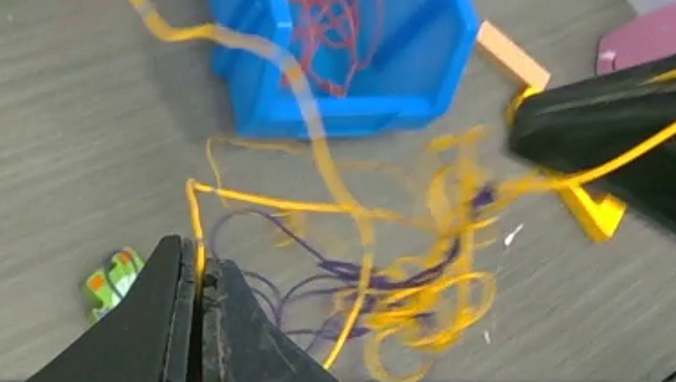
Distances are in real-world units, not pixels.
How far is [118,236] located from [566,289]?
35.7 centimetres

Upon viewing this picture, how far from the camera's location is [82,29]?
0.524m

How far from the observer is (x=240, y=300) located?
11.5 cm

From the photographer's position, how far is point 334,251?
0.558 m

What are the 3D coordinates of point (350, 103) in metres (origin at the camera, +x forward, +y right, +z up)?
(0.536, 0.007, 0.059)

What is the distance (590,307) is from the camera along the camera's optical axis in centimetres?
64.9

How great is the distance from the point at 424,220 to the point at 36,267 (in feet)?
0.947

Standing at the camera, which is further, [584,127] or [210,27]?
[210,27]

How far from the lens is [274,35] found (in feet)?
1.534

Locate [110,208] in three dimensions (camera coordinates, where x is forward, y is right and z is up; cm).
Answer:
(49.1, -14.8, -1.1)

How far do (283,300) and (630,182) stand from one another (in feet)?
1.129

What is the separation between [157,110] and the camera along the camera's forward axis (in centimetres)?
53.0

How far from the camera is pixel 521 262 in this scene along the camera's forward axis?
633 mm

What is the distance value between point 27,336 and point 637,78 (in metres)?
0.367

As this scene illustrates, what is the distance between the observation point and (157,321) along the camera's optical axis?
10.1 cm

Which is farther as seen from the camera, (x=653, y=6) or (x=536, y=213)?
(x=653, y=6)

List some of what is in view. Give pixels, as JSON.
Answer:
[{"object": "yellow cable", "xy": [246, 200]}]

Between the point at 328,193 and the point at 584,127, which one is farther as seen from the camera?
the point at 328,193
